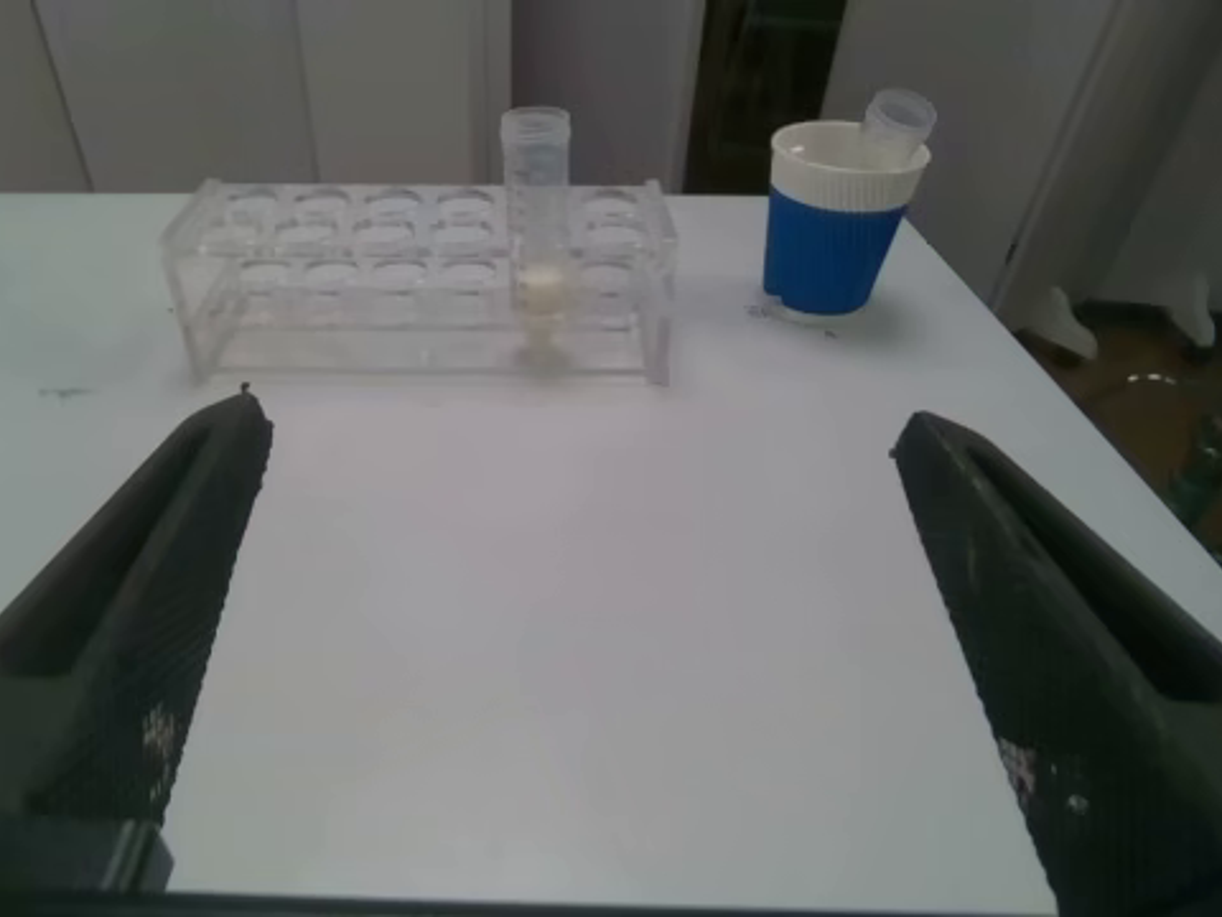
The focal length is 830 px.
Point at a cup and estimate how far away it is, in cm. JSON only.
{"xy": [838, 199], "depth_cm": 40.5}
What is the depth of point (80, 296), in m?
0.486
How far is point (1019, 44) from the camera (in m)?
1.321
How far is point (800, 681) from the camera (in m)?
0.278
